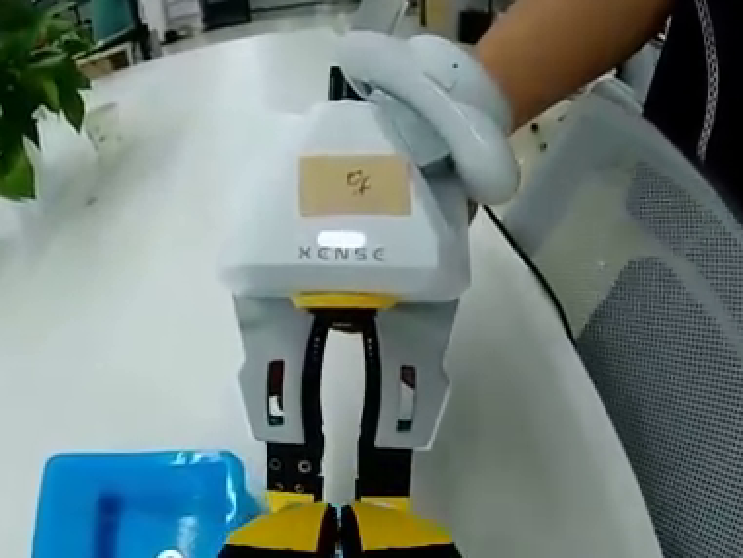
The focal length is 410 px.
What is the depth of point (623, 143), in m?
0.257
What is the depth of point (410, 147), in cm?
9.5
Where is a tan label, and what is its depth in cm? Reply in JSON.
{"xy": [342, 184], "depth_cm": 9.0}
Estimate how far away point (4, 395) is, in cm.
27.7
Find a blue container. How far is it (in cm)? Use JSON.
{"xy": [121, 516], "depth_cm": 21.1}
